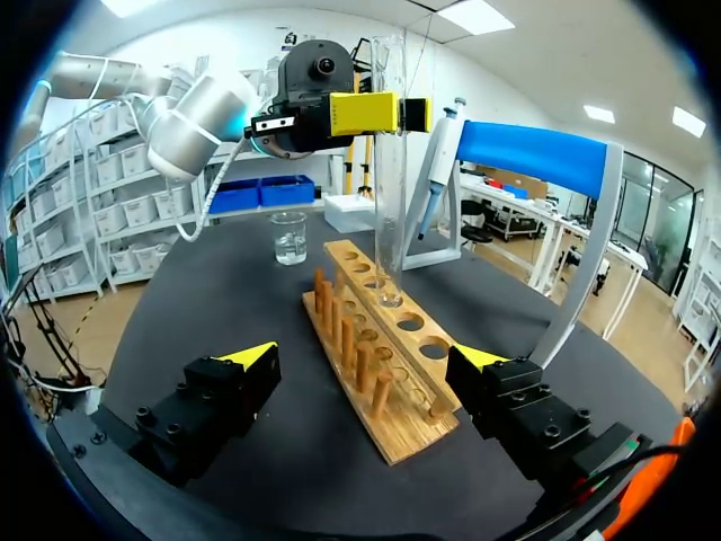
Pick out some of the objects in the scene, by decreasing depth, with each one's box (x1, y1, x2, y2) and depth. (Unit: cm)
cardboard box: [477, 166, 548, 199]; 260.0 cm
white table: [461, 172, 559, 291]; 194.1 cm
blue plastic bin: [259, 175, 315, 206]; 162.1 cm
blue plastic bin: [210, 179, 259, 215]; 148.5 cm
white storage bin: [153, 185, 192, 220]; 136.4 cm
glass beaker: [270, 212, 306, 266]; 38.9 cm
wooden test tube rack: [303, 265, 459, 464]; 17.3 cm

